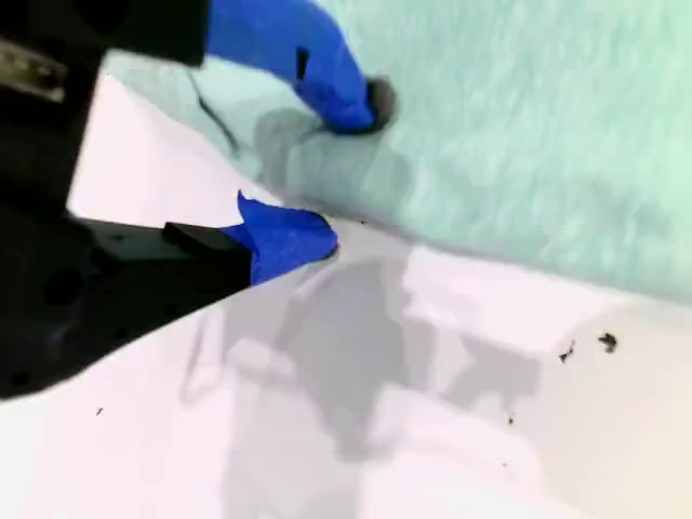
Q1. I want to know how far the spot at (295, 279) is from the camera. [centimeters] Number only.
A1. 15.2

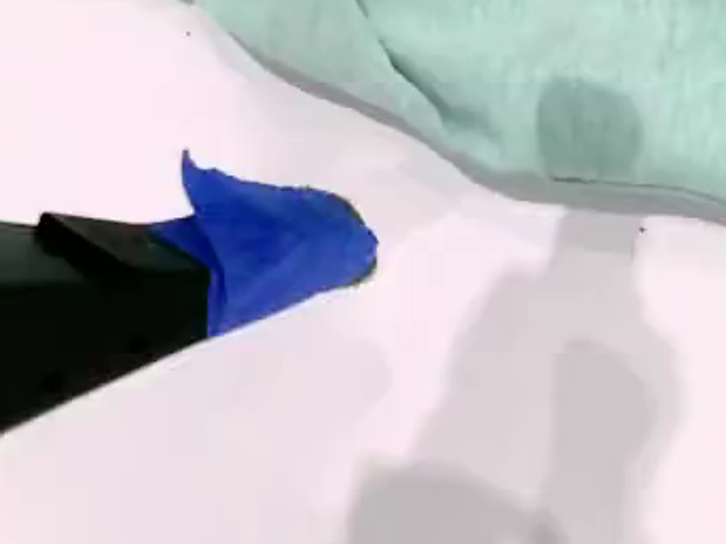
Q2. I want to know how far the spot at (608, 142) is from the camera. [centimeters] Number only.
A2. 14.8

